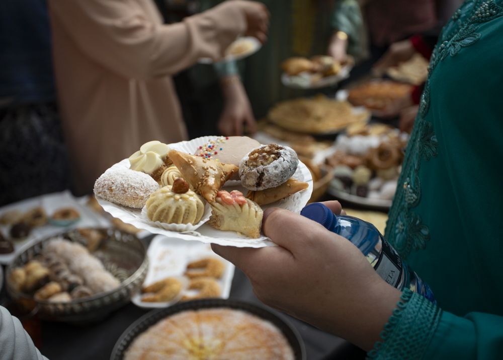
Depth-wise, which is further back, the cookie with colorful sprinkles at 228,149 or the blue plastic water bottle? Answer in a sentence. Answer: Comparing the blue plastic water bottle and the cookie with colorful sprinkles at 228,149, the more distant object is the cookie with colorful sprinkles.
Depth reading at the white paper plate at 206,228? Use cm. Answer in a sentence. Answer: The range from the camera to the white paper plate at 206,228 is 62.0 cm.
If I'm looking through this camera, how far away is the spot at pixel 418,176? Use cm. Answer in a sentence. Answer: Measured from the camera, the spot at pixel 418,176 is 66.8 cm away.
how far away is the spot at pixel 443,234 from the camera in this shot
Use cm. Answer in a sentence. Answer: The camera sees the spot at pixel 443,234 at a depth of 64.7 cm.
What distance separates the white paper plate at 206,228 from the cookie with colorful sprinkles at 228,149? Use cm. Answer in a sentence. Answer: Measured in 3D, the distance from the white paper plate at 206,228 to the cookie with colorful sprinkles at 228,149 is 9.2 cm.
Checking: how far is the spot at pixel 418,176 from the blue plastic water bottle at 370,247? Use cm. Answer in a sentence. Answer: The spot at pixel 418,176 and the blue plastic water bottle at 370,247 are 13.2 cm apart.
